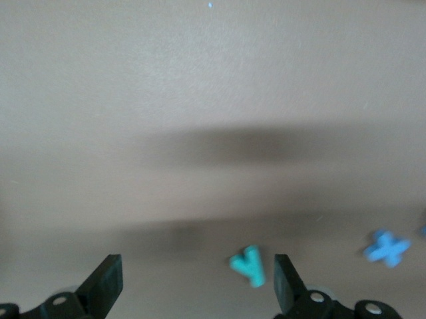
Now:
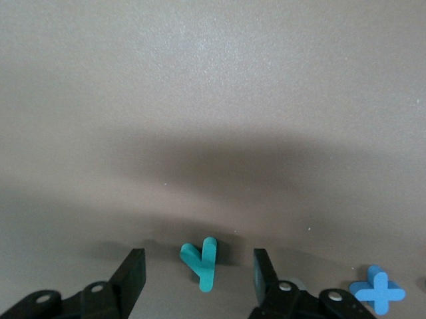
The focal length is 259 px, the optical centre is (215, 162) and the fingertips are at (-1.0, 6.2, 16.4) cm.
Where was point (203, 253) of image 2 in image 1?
[248, 259]
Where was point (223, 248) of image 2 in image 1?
[263, 249]
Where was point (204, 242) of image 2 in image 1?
[247, 251]
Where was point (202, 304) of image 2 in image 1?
[258, 296]
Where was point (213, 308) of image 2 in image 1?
[268, 297]
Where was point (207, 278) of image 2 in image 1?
[257, 276]
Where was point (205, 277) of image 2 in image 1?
[255, 276]
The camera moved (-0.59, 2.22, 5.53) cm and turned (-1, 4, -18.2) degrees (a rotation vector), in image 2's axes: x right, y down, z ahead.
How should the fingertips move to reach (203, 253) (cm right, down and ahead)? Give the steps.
Match in image 1: (248, 259)
Lens distortion: small
With the camera's turn undone = (248, 259) rotated by (1, -4, 18.2) degrees = (199, 256)
Parallax in x = 199 - 203 = -4 px, too small to triangulate
Depth by eye ~ 15.9 cm
Right of the camera = (x - centre x) * depth / focal length = (203 - 215) * 15.9 / 259 = -0.7 cm
Down from the camera = (y - centre y) * depth / focal length = (253 - 162) * 15.9 / 259 = 5.6 cm
Offset = (right, down, depth) - fingertips = (-0.7, 5.6, 15.9) - (-1.0, 6.2, 16.4) = (0.3, -0.6, -0.5) cm
Between the fingers? yes
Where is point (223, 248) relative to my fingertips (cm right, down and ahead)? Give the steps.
Match in image 1: (263, 249)
Lens distortion: small
With the camera's turn undone = (263, 249) rotated by (1, -4, 18.2) degrees = (216, 251)
Parallax in x = 216 - 223 = -7 px, too small to triangulate
Depth by eye ~ 16.4 cm
Right of the camera = (x - centre x) * depth / focal length = (223 - 215) * 16.4 / 259 = 0.5 cm
Down from the camera = (y - centre y) * depth / focal length = (248 - 162) * 16.4 / 259 = 5.4 cm
Offset = (right, down, depth) - fingertips = (0.5, 5.4, 16.4) - (-1.0, 6.2, 16.4) = (1.5, -0.8, 0.0) cm
Between the fingers? yes
